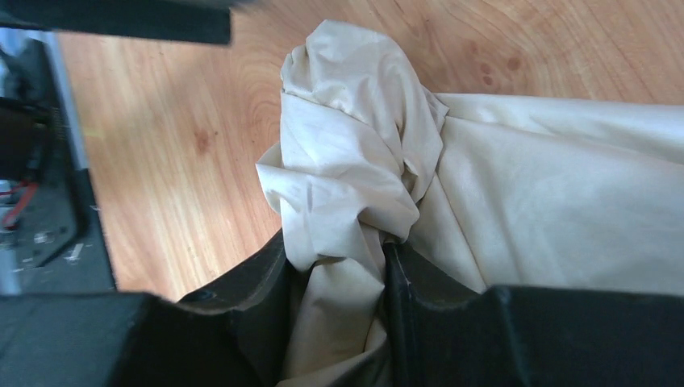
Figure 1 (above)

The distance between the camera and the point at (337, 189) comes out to 9 centimeters.
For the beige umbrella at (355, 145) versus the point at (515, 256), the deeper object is the point at (515, 256).
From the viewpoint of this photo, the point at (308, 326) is 9 centimeters away.
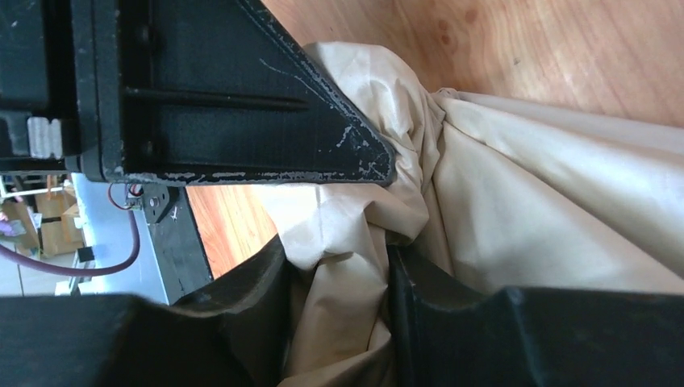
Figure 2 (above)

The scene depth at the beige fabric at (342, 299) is 10 centimeters.
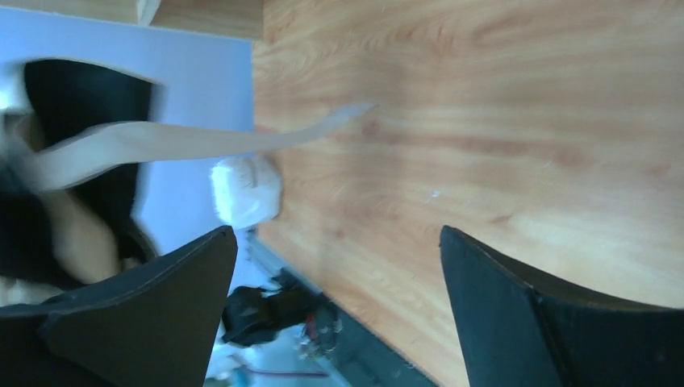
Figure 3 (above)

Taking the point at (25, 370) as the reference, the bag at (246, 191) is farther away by 58 centimeters.
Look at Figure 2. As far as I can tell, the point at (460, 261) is 12 centimeters from the camera.
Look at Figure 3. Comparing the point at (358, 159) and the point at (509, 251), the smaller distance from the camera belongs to the point at (509, 251).
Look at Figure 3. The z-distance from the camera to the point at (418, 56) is 36 centimeters.
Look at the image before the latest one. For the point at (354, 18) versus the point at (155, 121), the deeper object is the point at (354, 18).
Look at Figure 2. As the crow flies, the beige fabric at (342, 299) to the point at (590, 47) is 10 centimeters.
